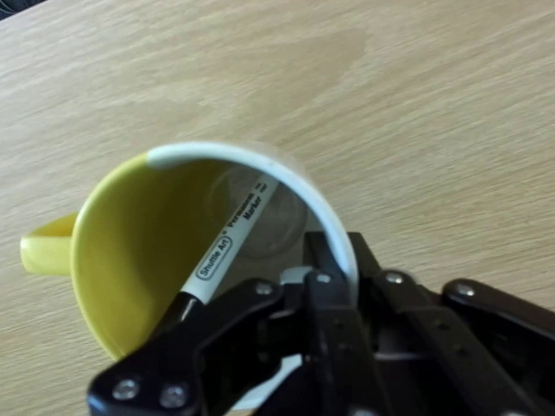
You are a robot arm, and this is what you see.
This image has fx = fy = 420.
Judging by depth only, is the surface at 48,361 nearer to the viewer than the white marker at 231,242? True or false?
false

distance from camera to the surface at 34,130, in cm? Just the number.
27.3

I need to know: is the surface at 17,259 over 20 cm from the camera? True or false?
true

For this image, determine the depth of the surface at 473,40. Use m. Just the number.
0.245

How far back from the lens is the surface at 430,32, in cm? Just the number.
24.5

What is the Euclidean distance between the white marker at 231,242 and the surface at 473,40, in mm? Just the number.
184

